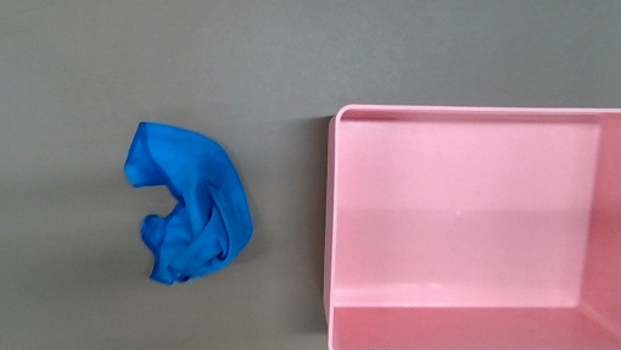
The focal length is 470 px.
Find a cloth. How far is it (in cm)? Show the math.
Position in the image: (197, 240)
Edge pixels: (170, 126), (208, 274)
Span in pixels = sqrt((208 - 170)^2 + (274 - 126)^2) = 153 px
Real span ≈ 16.5 cm
Depth = focal length * real span / span in pixels = 470 * 16.5 / 153 = 50.7 cm
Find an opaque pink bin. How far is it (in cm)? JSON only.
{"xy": [487, 228], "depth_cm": 53.3}
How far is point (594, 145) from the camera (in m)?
0.519
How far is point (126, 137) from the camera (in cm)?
51.9
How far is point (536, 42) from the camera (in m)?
0.500
